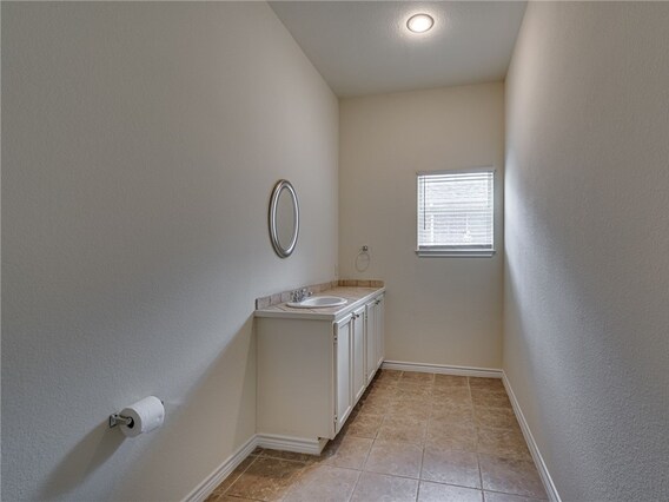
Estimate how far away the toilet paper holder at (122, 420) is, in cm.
115.9
